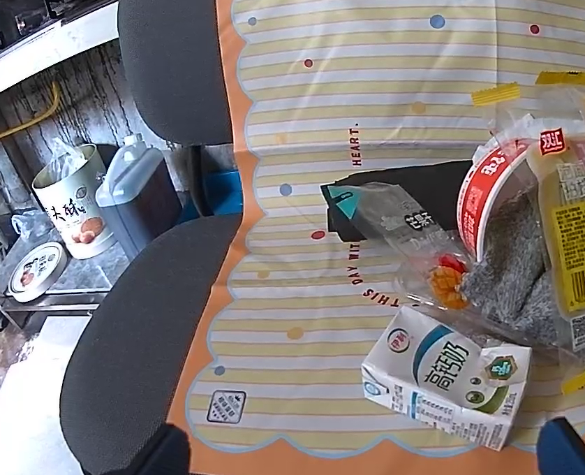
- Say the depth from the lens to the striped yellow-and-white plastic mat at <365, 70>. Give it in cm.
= 43
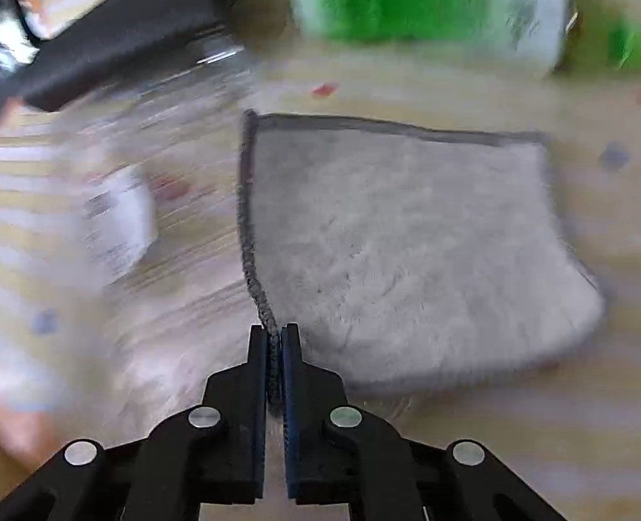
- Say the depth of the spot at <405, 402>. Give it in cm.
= 14
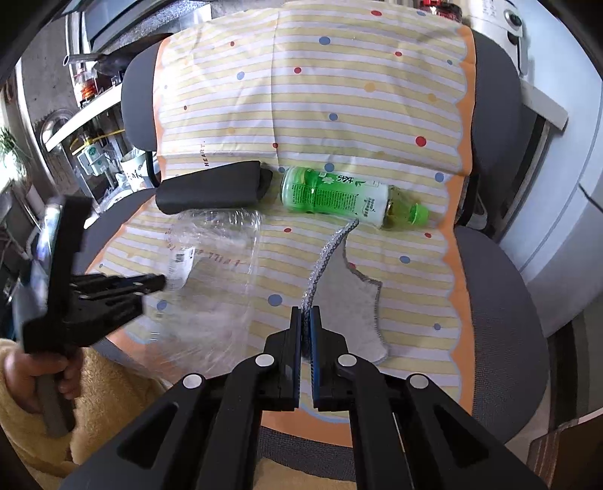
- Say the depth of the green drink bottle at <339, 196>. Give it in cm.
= 30
